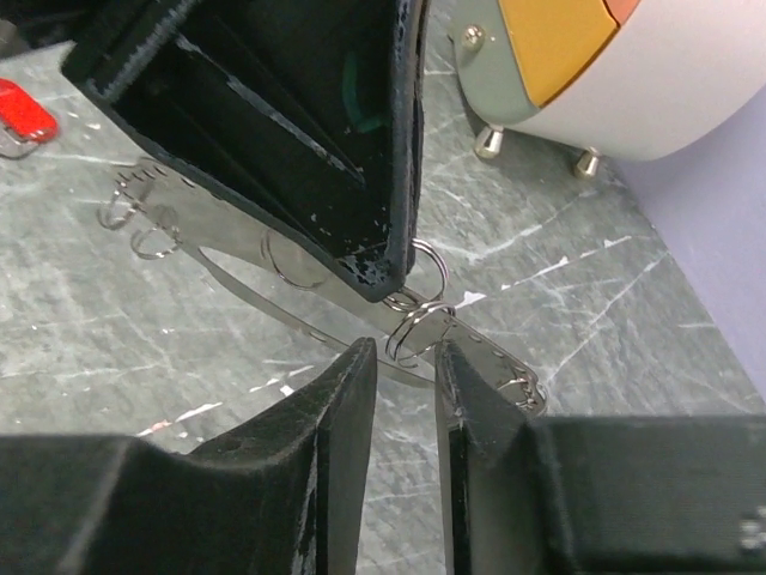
If a printed copy of the photo were rotated by 180 degrees twice, where would the thin metal key at column 2, row 144 be, left or right?
Answer:
Left
Would lifting the thin metal key at column 2, row 144 straight up in the picture leave it on the left side of the image?
Answer:
Yes
Viewed in portrait after an anticlockwise quarter-turn, does the red-tagged key at column 5, row 98 lie toward the bottom or top?
Answer:
Bottom
